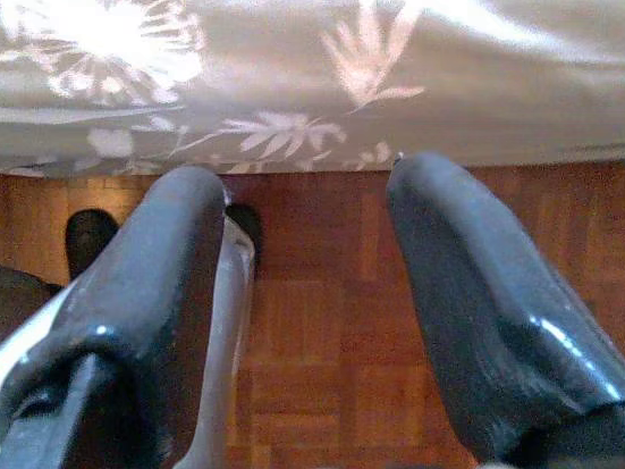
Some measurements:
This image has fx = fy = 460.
**Question:** What's the z-distance of the point at (x=35, y=76) from the camera? Give it in centimetres. Number only.
**Answer:** 24.1

**Question:** Identify the one closer to the camera: the point at (x=524, y=268) or the point at (x=322, y=30).
**Answer:** point at (x=524, y=268)

**Question:** Tell which is farther away: the point at (x=52, y=257) or the point at (x=138, y=111).
**Answer:** point at (x=52, y=257)

**Question:** So how far away from us is the point at (x=610, y=66) in this picture? Give it in centimetres. Number only.
**Answer:** 25.9

